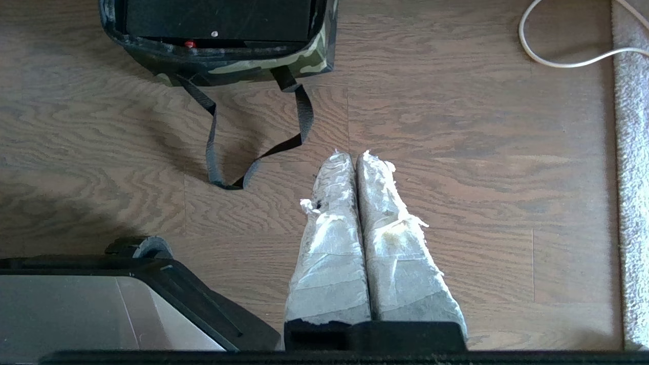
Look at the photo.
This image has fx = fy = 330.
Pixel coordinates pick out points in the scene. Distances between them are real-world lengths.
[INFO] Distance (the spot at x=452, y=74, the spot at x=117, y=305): 23.4 inches
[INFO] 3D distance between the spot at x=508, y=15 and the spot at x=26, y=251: 38.8 inches
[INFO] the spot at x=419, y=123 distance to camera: 22.8 inches
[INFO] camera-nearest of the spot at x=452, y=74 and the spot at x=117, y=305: the spot at x=117, y=305
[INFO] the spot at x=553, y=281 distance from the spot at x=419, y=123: 14.3 inches
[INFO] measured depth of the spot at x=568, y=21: 22.2 inches
